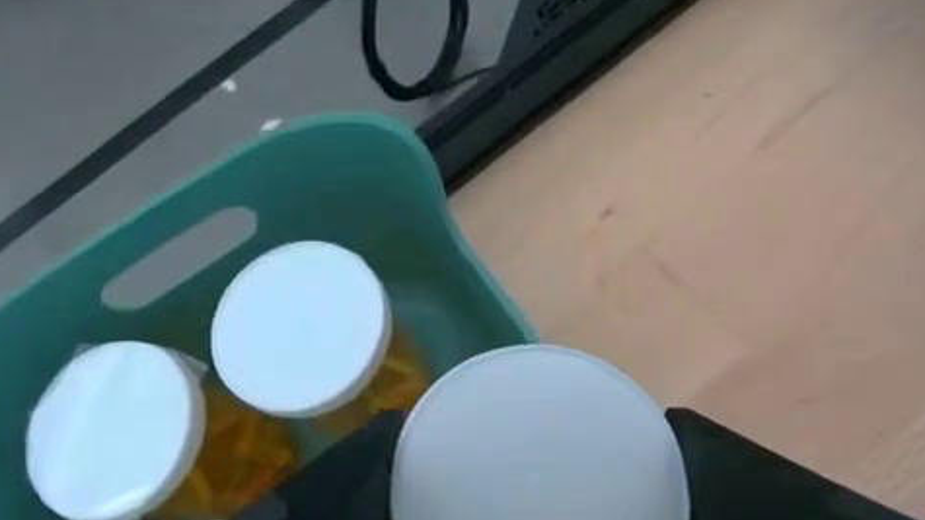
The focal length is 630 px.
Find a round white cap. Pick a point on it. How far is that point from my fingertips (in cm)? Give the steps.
Where the fingertips would meet: pixel (540, 441), depth ≈ 11.0 cm
Round white cap: pixel (115, 429), depth ≈ 14.8 cm
Forward = object depth - fingertip depth = 14.8 - 11.0 = 3.8 cm
Right of the fingertips ≈ -9.7 cm
Down from the fingertips ≈ 0.4 cm
Total distance = √(forward² + right² + down²) = √(3.8² + (-9.7)² + 0.4²) = 10.4 cm
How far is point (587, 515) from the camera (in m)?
0.091
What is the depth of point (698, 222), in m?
0.217
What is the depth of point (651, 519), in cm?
9.2
